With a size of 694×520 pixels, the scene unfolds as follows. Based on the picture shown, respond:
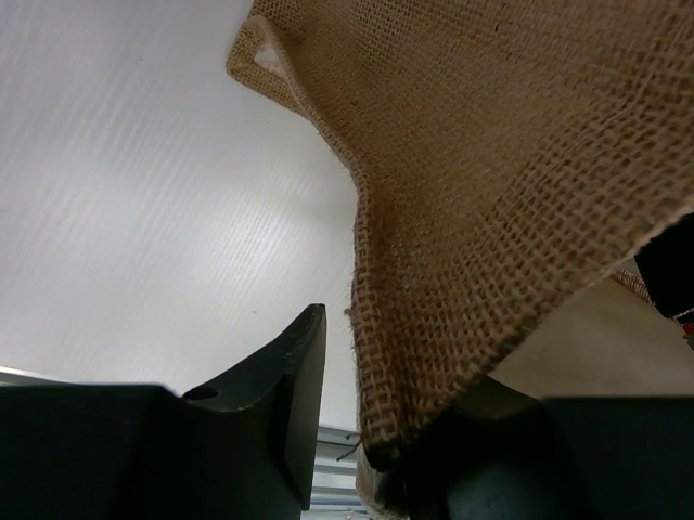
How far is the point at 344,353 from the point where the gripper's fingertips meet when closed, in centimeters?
23.9

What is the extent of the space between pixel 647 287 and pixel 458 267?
138mm

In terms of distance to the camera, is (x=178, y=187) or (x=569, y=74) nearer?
(x=569, y=74)

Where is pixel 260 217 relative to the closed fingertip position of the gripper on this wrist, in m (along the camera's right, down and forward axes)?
(-0.063, -0.049, 0.140)

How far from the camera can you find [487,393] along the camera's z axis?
7.4 centimetres

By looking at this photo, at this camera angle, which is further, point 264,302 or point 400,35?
point 264,302

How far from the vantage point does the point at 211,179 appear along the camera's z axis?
10.38 inches

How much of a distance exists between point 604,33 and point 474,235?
0.05 meters

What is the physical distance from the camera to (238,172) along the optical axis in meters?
0.27

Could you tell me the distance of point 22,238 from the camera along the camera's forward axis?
236 millimetres

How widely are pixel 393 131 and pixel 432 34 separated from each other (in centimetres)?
3.7

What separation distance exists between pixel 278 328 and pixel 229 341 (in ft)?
0.13

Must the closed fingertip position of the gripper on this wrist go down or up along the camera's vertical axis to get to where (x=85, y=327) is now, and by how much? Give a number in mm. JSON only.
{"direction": "down", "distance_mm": 24}

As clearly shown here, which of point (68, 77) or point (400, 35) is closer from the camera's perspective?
point (400, 35)

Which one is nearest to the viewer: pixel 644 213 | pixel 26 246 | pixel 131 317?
pixel 644 213

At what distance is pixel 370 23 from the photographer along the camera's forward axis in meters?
0.17

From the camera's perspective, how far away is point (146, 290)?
27.9 centimetres

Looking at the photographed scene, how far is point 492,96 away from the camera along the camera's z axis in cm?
10.8

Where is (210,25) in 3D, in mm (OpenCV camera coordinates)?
(-76, -127, 226)

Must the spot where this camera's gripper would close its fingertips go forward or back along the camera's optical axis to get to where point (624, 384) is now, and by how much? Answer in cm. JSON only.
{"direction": "forward", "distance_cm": 5.3}

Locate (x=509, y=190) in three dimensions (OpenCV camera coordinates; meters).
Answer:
(0.033, -0.015, 0.090)

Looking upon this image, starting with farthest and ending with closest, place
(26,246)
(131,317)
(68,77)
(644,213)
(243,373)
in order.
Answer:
1. (131,317)
2. (26,246)
3. (68,77)
4. (243,373)
5. (644,213)

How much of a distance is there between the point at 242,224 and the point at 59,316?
0.418 feet

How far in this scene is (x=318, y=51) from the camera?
205mm

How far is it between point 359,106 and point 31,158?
0.612ft

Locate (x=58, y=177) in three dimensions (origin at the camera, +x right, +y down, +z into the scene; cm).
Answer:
(-16.2, -4.6, 23.0)

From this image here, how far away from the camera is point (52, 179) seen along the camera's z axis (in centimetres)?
23.0
